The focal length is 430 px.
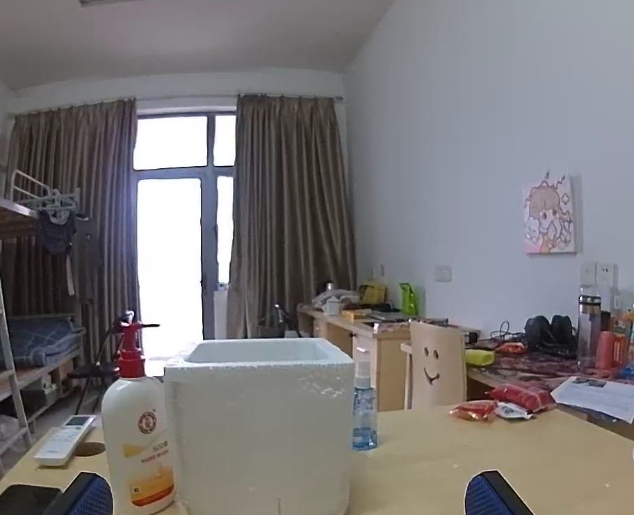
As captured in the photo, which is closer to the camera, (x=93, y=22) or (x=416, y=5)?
(x=416, y=5)

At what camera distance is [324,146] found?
4.027 metres

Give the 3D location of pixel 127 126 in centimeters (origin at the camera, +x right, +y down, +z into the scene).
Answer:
(-172.7, -131.0, 365.0)

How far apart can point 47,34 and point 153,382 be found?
373.5 cm

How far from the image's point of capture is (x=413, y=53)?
8.754 ft

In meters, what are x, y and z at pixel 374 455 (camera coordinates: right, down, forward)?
(0.080, 0.261, 0.526)

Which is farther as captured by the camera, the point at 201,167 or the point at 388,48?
the point at 201,167

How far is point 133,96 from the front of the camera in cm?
369.7

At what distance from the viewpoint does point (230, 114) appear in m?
4.016

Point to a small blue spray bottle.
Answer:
[363,415]

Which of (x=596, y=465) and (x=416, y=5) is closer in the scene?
(x=596, y=465)

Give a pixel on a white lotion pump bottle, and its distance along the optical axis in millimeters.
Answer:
[137, 436], 349 millimeters

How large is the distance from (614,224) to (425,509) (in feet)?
4.188

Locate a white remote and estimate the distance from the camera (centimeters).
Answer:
(66, 440), 48.6 centimeters

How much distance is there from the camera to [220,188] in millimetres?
3967

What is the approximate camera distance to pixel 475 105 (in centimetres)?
201.9

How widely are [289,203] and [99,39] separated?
7.613 ft

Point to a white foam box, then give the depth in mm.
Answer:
[261, 429], 353 mm

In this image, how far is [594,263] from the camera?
1292 mm

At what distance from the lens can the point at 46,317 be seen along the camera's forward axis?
10.398ft

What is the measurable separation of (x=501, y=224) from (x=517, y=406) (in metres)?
1.326
